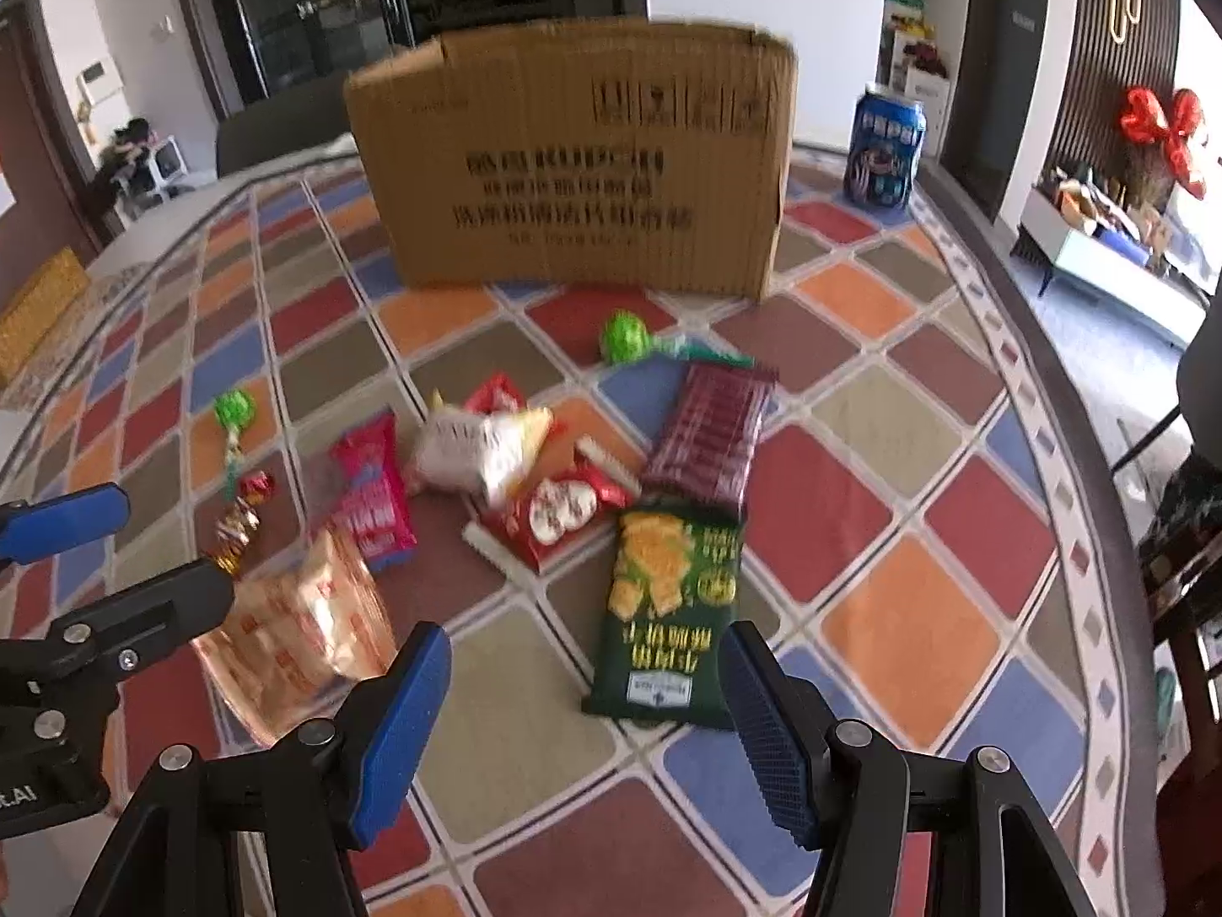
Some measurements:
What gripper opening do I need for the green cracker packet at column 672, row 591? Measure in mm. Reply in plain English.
Roughly 44 mm.
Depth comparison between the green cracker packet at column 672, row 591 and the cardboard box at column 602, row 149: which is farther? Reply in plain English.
The cardboard box is further.
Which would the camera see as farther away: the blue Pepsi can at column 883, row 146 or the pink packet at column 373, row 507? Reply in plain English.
My answer is the blue Pepsi can.
